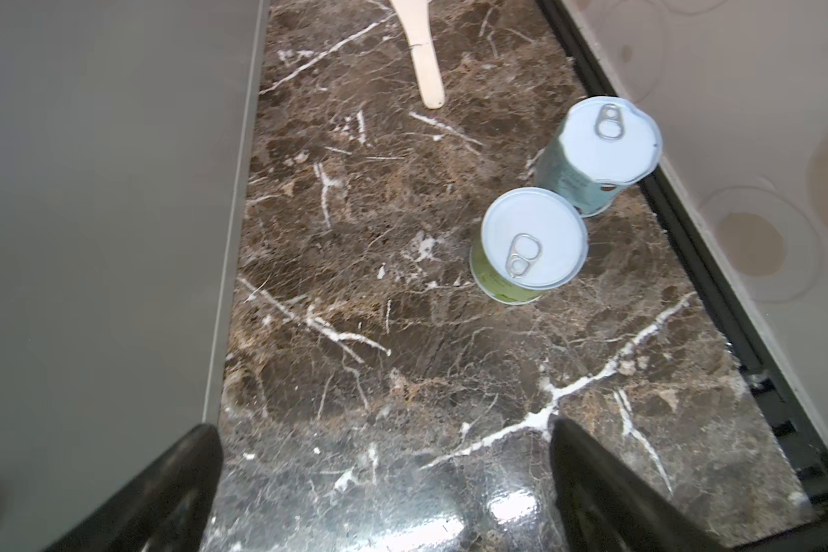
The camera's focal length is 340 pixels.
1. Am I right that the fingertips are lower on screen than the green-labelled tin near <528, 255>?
yes
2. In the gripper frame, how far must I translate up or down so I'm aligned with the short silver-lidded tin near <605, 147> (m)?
up: 0.032 m
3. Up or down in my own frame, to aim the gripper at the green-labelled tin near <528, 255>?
down
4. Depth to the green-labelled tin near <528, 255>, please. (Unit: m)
0.250 m
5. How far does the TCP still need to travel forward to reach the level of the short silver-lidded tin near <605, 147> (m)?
0.209 m
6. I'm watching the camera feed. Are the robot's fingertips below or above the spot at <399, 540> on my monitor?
above
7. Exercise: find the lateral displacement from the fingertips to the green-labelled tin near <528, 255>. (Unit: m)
right: 0.108 m
